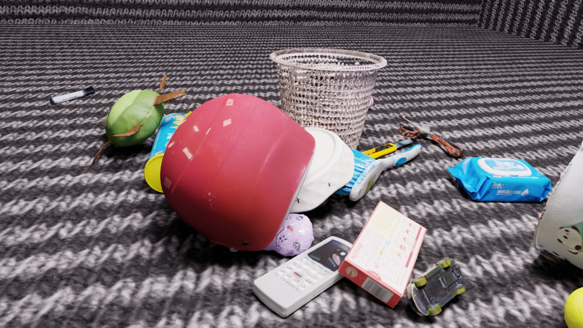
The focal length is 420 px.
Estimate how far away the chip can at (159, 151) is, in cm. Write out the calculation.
Opposite edges: (179, 113), (151, 188)
True size across the line of sight ≈ 14.7 cm
Size in the image = √((179 - 151)² + (188 - 113)²) = 80 px
Depth = focal length × true size / size in the image = 420 × 14.7 / 80 = 77.2 cm
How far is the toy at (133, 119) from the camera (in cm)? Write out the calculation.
Opposite edges: (166, 75), (92, 162)
True size across the line of sight ≈ 22.1 cm
Size in the image = √((166 - 92)² + (162 - 75)²) = 114 px
Depth = focal length × true size / size in the image = 420 × 22.1 / 114 = 81.4 cm
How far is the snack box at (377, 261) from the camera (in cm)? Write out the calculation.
Opposite edges: (408, 217), (364, 290)
True size across the line of sight ≈ 11.0 cm
Size in the image = √((408 - 364)² + (290 - 217)²) = 85 px
Depth = focal length × true size / size in the image = 420 × 11.0 / 85 = 54.4 cm
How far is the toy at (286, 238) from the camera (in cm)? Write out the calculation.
Opposite edges: (306, 216), (280, 254)
True size across the line of sight ≈ 6.4 cm
Size in the image = √((306 - 280)² + (254 - 216)²) = 46 px
Depth = focal length × true size / size in the image = 420 × 6.4 / 46 = 58.4 cm
